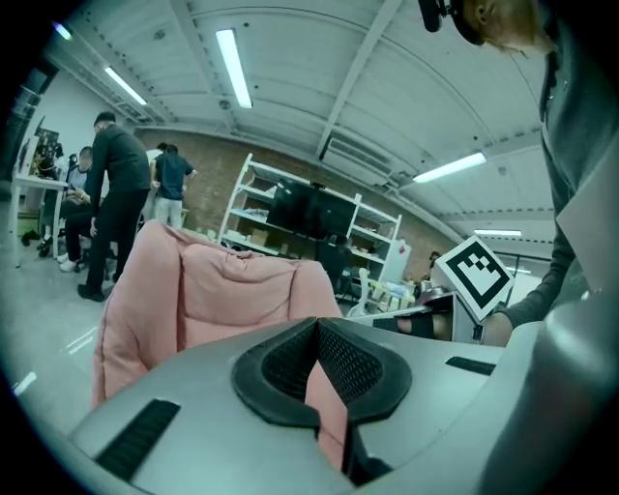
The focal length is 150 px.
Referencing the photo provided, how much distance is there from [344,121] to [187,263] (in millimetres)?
2698

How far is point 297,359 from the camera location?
0.278ft

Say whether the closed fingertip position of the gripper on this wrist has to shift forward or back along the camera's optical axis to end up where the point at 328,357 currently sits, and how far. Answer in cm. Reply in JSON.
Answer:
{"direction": "back", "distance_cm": 2.1}

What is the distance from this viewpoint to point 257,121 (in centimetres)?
226.5

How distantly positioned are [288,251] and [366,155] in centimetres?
217.3

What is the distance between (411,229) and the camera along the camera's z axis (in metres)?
3.506

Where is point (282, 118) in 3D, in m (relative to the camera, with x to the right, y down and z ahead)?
(-0.551, -2.308, 2.090)

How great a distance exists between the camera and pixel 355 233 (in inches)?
115.25

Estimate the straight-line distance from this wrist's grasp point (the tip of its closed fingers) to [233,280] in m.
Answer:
0.361

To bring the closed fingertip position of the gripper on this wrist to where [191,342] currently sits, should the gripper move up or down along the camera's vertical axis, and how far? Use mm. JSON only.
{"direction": "down", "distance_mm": 186}

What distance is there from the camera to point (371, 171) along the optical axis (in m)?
2.510

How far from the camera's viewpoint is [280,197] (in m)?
2.097

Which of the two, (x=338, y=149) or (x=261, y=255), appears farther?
(x=338, y=149)

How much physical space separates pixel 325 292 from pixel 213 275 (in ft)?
1.240

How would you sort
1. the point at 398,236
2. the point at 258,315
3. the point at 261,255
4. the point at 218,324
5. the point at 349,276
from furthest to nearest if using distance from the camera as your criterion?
the point at 398,236 → the point at 349,276 → the point at 261,255 → the point at 258,315 → the point at 218,324

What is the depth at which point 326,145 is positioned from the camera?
7.817 ft

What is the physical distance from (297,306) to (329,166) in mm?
3070

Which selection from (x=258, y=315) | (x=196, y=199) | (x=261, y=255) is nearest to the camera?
(x=258, y=315)

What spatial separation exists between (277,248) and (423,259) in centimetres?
402.4

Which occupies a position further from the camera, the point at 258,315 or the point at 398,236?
the point at 398,236

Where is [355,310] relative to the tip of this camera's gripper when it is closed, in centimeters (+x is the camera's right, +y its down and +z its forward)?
(42.2, 60.6, 129.5)

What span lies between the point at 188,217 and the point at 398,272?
4632mm

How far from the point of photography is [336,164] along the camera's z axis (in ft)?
8.998

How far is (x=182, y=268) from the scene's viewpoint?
1.002 ft

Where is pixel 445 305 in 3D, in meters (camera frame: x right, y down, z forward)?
(0.122, 0.055, 0.103)

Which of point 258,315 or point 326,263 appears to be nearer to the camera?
point 258,315

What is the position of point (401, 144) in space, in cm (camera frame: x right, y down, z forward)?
(143.3, -167.1, 187.7)
